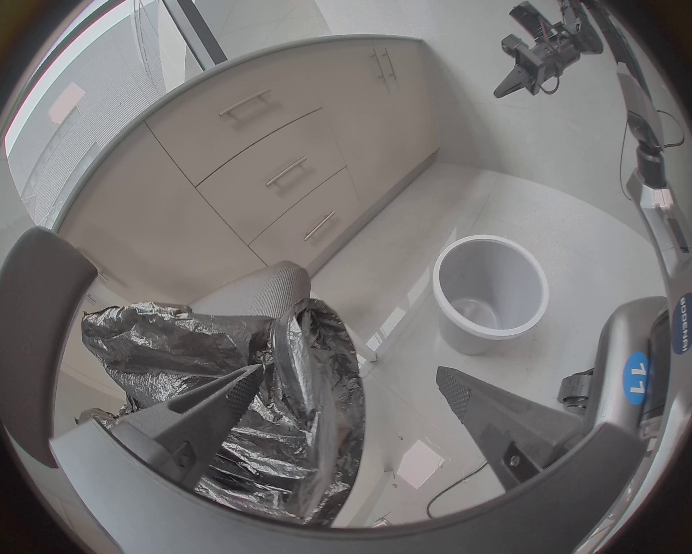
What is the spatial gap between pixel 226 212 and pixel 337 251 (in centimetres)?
52.2

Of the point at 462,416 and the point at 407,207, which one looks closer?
the point at 462,416

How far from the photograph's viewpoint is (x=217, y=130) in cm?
32.5

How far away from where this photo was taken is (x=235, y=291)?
0.675 ft

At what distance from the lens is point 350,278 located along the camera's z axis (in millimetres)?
748

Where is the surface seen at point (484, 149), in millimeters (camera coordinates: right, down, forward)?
(799, -730, 782)

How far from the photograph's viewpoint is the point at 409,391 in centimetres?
44.0

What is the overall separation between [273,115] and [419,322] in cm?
74.0

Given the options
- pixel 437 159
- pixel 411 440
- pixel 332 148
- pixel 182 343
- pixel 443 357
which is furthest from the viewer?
pixel 437 159

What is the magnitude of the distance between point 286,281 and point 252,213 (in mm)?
417

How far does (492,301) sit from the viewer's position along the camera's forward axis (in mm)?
448

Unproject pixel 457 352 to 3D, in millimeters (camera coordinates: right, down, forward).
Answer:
(313, 213, 452)

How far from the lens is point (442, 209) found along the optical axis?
0.80 metres

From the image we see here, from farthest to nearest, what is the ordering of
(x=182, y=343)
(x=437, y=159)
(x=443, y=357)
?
(x=437, y=159) > (x=443, y=357) > (x=182, y=343)

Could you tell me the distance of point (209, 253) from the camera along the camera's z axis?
0.45 meters

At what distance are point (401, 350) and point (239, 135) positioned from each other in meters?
0.74

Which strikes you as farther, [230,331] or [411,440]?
[411,440]

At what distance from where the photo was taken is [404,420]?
1.310 ft

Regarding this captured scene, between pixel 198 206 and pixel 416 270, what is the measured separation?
2.338ft

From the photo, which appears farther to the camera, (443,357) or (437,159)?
(437,159)

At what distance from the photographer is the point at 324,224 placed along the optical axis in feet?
2.23

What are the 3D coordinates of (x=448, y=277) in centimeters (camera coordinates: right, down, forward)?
(25.3, 0.1, 42.2)

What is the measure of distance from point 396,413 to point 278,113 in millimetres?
877
